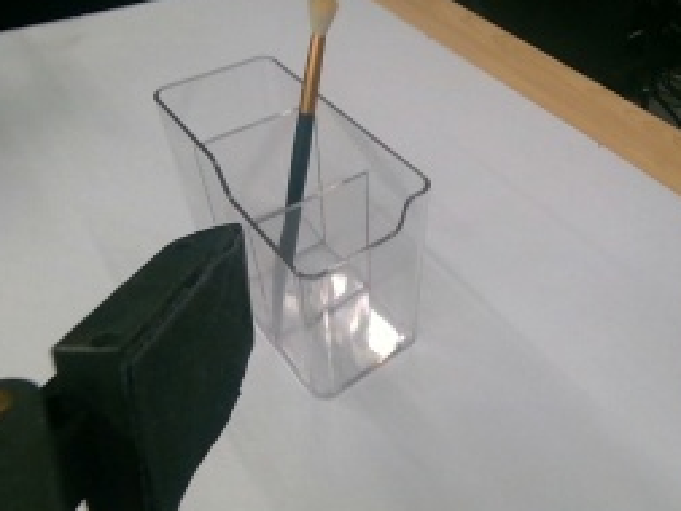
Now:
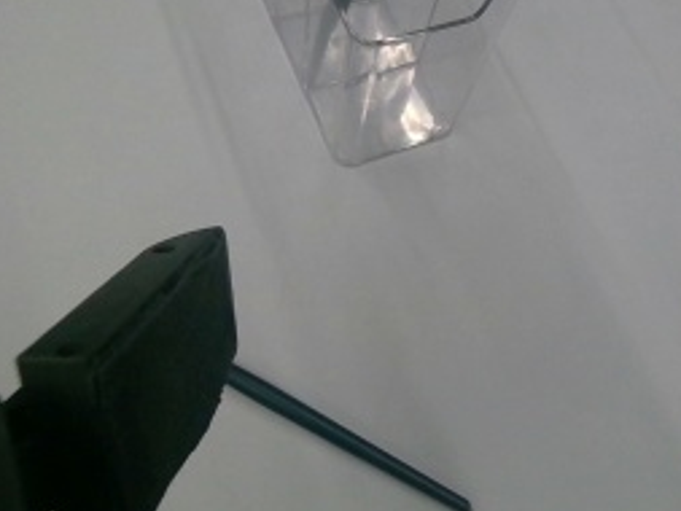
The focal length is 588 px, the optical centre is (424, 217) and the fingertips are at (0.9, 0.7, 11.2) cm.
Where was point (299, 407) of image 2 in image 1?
out of view
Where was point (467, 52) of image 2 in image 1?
[405, 264]
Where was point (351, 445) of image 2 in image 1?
out of view
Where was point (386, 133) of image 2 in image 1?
[357, 358]
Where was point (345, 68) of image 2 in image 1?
[302, 310]
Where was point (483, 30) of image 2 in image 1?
[409, 238]
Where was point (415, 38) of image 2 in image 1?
[356, 264]
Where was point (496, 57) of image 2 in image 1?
[432, 260]
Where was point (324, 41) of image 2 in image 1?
[280, 294]
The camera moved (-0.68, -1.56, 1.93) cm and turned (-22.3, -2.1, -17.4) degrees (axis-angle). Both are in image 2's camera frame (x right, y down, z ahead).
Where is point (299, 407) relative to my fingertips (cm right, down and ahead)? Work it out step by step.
Match in image 1: out of view, so can't triangulate
Depth ≈ 21.5 cm
Right of the camera = (x − centre x) × depth ÷ focal length = (299 − 424) × 21.5 ÷ 588 = -4.6 cm
Down from the camera = (y − centre y) × depth ÷ focal length = (407 − 217) × 21.5 ÷ 588 = 6.9 cm
From the fingertips = (right, down, depth) − fingertips = (-4.6, 6.9, 21.5) − (0.9, 0.7, 11.2) = (-5.5, 6.2, 10.3) cm
Between the fingers? no
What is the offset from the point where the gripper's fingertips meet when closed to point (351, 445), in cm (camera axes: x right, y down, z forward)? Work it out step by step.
Match in image 1: out of view, so can't triangulate
Depth ≈ 21.5 cm
Right of the camera = (x − centre x) × depth ÷ focal length = (351 − 424) × 21.5 ÷ 588 = -2.7 cm
Down from the camera = (y − centre y) × depth ÷ focal length = (445 − 217) × 21.5 ÷ 588 = 8.3 cm
From the fingertips = (right, down, depth) − fingertips = (-2.7, 8.3, 21.5) − (0.9, 0.7, 11.2) = (-3.6, 7.6, 10.3) cm
Between the fingers? no
